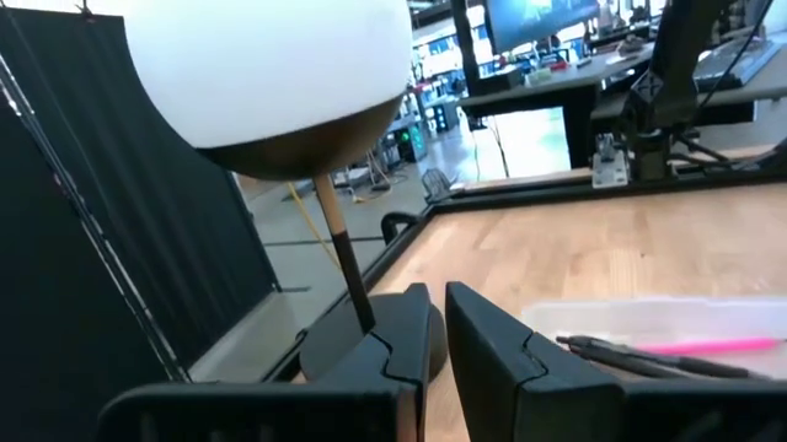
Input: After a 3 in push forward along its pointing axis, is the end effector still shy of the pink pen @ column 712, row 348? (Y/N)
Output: Y
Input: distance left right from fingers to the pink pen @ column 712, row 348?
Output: Right: 9.2 in
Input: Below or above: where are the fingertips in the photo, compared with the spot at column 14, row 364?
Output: Above
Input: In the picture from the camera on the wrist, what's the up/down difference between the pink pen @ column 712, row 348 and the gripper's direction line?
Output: Down: 5.4 in
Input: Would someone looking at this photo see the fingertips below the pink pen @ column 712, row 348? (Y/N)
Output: N
